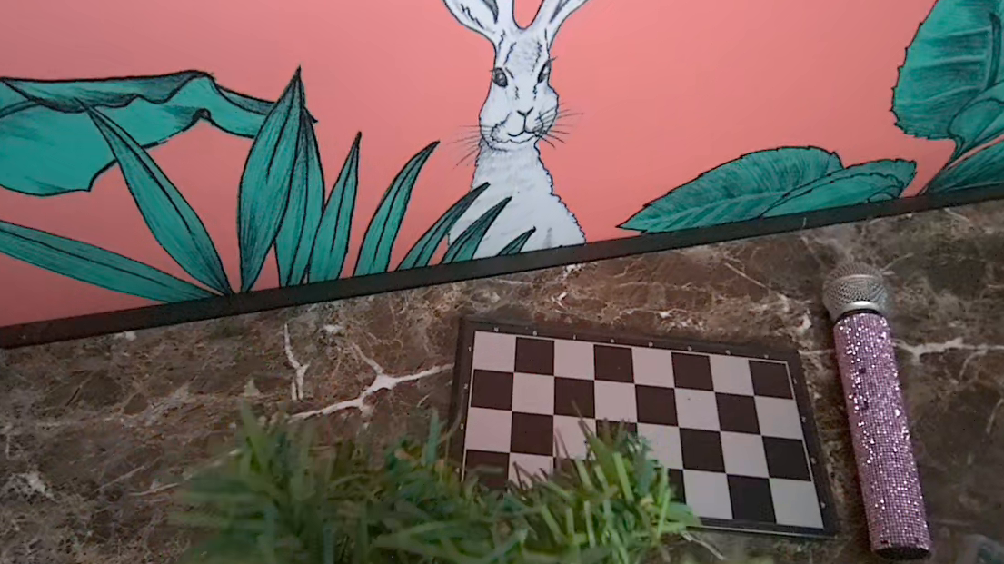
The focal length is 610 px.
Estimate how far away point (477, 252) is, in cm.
60.1
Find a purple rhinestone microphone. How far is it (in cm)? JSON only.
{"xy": [853, 292], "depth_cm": 53.0}
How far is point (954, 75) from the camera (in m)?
0.57
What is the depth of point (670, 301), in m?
0.56
